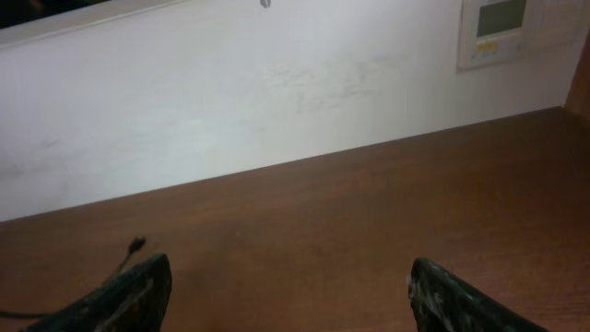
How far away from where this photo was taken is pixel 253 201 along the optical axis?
0.609 m

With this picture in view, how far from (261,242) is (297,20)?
1.294 ft

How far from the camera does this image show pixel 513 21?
536mm

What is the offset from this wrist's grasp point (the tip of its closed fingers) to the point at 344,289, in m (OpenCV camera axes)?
(0.072, 0.137, 0.318)

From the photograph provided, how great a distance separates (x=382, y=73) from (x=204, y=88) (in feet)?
1.159

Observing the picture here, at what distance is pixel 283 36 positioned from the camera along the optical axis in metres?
0.544

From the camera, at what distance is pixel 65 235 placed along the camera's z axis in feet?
2.127

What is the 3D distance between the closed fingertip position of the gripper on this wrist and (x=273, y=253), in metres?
0.412

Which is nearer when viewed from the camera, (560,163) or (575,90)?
(560,163)

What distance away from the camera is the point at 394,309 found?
375 millimetres

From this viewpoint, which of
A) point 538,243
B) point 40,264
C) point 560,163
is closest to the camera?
point 538,243

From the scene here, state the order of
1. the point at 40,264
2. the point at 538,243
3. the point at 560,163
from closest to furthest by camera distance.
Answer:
the point at 538,243 < the point at 560,163 < the point at 40,264

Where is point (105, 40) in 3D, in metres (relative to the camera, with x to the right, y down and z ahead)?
(-0.336, -0.224, 0.533)

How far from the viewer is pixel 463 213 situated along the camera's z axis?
18.59 inches

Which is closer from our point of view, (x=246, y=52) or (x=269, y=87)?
(x=246, y=52)

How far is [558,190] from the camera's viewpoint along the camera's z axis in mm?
470

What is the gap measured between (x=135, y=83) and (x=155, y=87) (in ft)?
0.124

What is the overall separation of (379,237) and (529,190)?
260 mm

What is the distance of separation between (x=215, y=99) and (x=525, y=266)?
572 millimetres

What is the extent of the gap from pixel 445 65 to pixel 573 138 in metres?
0.272

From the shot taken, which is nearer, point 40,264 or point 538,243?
point 538,243

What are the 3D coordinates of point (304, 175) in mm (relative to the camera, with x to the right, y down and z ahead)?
(26, 24, 642)

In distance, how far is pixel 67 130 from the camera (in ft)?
2.054

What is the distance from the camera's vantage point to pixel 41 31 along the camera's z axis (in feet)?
1.726

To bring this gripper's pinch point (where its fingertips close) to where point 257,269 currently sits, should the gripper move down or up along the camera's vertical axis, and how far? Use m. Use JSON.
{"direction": "down", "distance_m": 0.130}

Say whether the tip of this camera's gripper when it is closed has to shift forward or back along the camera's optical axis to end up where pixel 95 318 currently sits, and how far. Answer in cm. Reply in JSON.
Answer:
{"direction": "back", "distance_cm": 3.5}

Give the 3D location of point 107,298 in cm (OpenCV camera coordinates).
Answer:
(-4.1, 3.0, 6.5)
